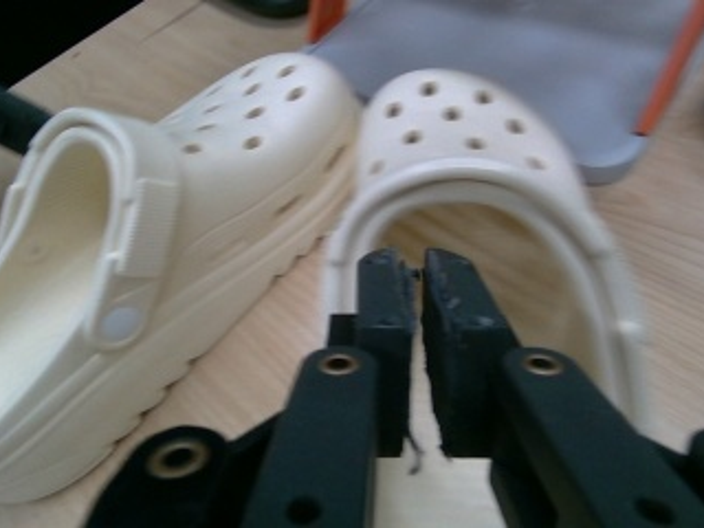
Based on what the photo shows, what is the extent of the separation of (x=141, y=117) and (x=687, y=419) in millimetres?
389

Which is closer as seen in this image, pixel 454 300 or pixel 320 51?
pixel 454 300

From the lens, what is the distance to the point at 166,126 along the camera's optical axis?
23.4 centimetres

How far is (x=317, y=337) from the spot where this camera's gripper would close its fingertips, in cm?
12.1

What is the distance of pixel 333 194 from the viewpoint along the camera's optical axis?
0.251 meters

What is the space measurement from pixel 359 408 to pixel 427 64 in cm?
29.5

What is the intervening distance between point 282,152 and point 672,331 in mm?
184

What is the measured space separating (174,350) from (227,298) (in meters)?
0.033

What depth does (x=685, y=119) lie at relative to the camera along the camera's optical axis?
0.813ft

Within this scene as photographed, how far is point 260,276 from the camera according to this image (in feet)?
0.790

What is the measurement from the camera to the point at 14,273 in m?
0.227

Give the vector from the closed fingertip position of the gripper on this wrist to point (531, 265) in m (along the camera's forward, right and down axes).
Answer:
(0.106, 0.069, -0.006)

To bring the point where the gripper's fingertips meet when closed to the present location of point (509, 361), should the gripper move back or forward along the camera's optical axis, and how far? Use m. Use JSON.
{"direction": "back", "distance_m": 0.041}

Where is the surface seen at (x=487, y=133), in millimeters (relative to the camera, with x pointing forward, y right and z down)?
(186, 54, -52)

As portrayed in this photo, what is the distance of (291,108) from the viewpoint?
0.228 m

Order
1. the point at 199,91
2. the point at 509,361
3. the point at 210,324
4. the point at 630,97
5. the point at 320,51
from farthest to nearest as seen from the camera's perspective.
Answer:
the point at 199,91 → the point at 320,51 → the point at 630,97 → the point at 210,324 → the point at 509,361

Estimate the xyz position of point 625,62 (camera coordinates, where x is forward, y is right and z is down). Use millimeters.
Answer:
(267, 158, -116)

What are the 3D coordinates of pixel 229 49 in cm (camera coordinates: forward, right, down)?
(40.2, -10.1, -17.9)

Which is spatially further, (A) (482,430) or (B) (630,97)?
(B) (630,97)

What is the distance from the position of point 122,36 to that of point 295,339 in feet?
1.293

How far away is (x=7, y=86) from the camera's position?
481 millimetres

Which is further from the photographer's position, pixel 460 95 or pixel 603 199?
pixel 603 199

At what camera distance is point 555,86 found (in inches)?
10.57

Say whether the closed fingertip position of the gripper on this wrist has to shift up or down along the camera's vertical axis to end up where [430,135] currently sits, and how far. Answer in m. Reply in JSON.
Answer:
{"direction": "up", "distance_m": 0.058}

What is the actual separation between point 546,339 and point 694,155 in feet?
0.432

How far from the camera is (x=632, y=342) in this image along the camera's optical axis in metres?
0.150

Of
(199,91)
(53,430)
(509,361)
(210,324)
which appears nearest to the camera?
(509,361)
